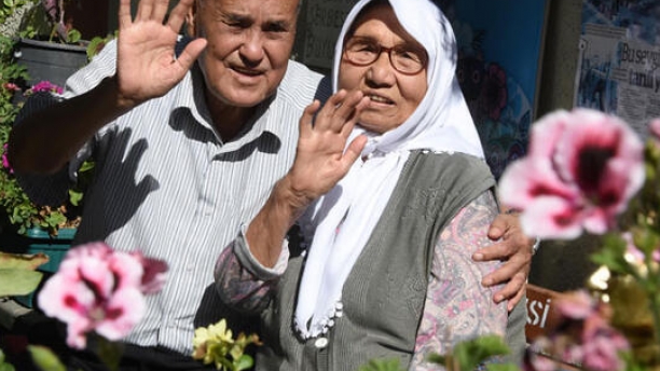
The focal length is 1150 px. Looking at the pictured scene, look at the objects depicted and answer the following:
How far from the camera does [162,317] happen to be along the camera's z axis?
8.91 ft

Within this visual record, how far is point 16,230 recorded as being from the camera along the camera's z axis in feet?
16.0

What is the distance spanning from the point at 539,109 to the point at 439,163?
2245 millimetres

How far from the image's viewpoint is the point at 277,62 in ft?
9.20

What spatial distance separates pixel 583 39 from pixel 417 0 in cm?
201

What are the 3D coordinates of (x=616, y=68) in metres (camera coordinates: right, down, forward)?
(1.07, -0.44, 4.36)

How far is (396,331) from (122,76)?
2.54 ft

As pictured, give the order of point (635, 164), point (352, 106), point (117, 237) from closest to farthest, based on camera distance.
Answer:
point (635, 164), point (352, 106), point (117, 237)

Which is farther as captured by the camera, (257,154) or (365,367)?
(257,154)

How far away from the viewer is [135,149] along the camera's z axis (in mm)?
2856

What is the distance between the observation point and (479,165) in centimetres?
260

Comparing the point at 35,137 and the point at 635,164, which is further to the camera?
the point at 35,137

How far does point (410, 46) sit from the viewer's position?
8.72ft

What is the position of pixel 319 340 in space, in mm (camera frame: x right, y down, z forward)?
(-22, 327, 2443)

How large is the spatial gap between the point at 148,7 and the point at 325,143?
48 cm

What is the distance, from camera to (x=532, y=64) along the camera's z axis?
186 inches

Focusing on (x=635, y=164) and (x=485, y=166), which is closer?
(x=635, y=164)

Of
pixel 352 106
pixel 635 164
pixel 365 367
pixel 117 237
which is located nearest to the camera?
pixel 635 164

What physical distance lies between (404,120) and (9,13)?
11.6 ft

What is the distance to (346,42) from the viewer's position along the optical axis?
2.76 meters

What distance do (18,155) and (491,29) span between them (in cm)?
272

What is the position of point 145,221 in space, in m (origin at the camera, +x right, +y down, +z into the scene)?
(-0.45, 0.09, 2.78)

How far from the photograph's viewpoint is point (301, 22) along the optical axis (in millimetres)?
6366
